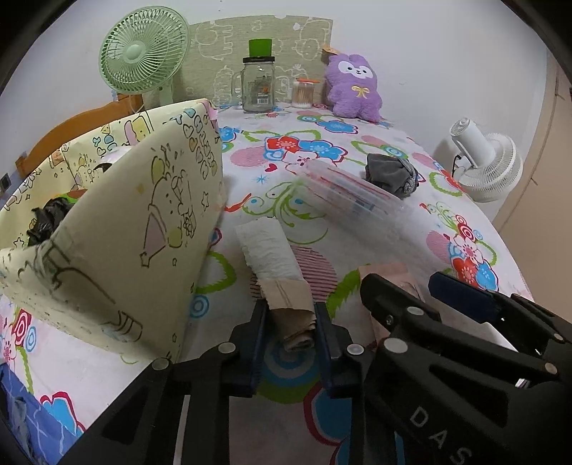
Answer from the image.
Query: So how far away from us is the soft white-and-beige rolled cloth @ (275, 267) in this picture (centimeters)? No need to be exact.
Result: 13 centimeters
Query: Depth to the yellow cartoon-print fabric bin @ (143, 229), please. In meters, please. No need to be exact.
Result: 0.07 meters
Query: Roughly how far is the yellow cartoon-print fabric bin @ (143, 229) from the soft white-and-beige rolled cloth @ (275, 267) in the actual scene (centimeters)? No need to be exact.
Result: 8 centimeters
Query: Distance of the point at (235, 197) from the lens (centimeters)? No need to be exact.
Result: 20 centimeters
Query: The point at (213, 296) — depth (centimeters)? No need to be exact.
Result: 13 centimeters
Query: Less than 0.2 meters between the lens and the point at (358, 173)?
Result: no
